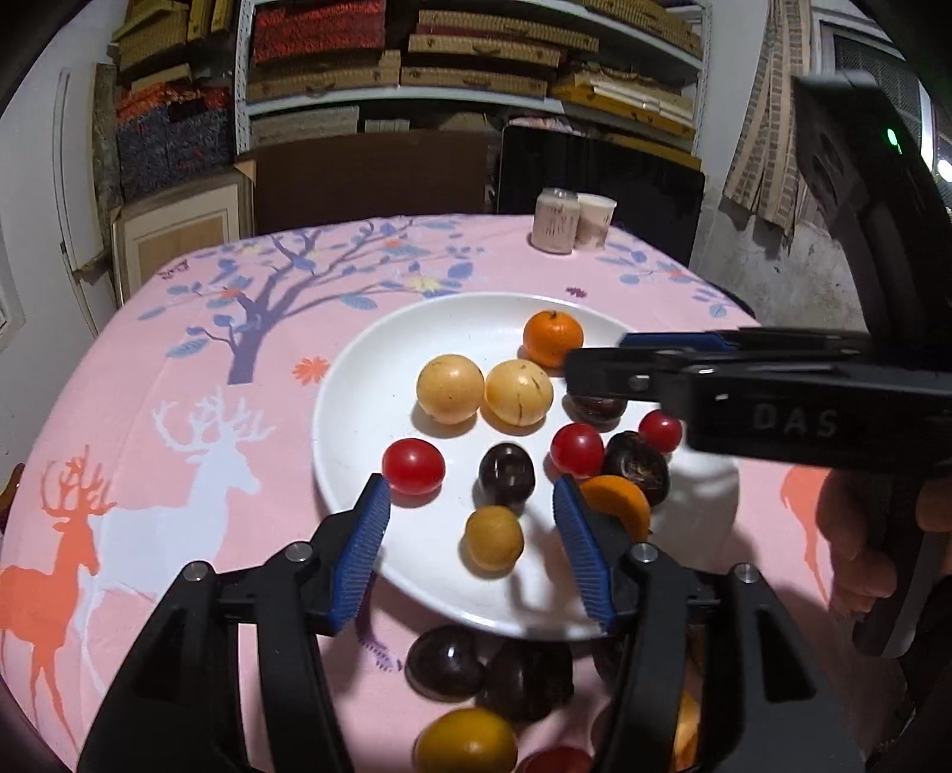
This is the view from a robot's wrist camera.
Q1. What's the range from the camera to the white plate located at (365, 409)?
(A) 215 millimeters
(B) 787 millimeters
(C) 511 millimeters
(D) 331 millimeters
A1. (A) 215 millimeters

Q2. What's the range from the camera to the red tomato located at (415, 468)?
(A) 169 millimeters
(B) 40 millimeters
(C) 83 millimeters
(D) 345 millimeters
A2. (A) 169 millimeters

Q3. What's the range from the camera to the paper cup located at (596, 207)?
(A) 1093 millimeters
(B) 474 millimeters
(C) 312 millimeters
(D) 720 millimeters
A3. (B) 474 millimeters

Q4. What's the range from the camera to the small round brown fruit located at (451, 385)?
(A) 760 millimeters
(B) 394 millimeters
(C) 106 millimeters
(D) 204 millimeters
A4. (D) 204 millimeters

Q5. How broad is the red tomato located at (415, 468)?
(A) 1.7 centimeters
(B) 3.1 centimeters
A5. (B) 3.1 centimeters

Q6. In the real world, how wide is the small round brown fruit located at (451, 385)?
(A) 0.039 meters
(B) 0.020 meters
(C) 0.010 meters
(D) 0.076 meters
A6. (A) 0.039 meters

